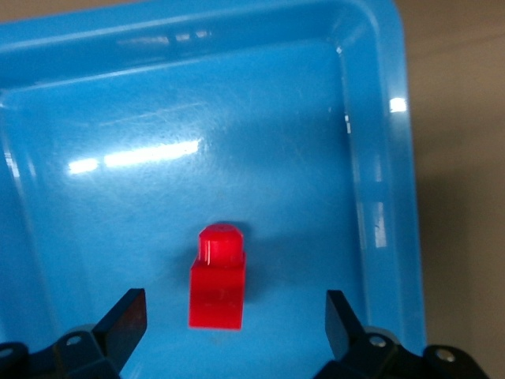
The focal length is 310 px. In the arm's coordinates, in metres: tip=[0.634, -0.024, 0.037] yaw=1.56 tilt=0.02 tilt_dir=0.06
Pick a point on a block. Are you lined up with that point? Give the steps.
Block: pixel (218, 277)
Going straight down, the gripper lands at: (236, 300)
Error right in the image ≈ -0.010 m
Error up in the image ≈ 0.014 m
Image right, in the arm's axes = (cos(yaw), sin(yaw)) = (cos(1.56), sin(1.56)) = (0.011, 1.000)
Image up, in the arm's axes = (-sin(yaw), cos(yaw)) = (-1.000, 0.011)
Move = error right × image right + error up × image up = -0.010 × (0.011, 1.000) + 0.014 × (-1.000, 0.011) = (-0.014, -0.010) m
Target = tip + move = (0.634, -0.024) + (-0.014, -0.010) = (0.620, -0.034) m
Distance to move = √((-0.014)² + (-0.010)²) = 0.017 m
Lined up (within 0.02 m)? 0.017 < 0.02, so yes
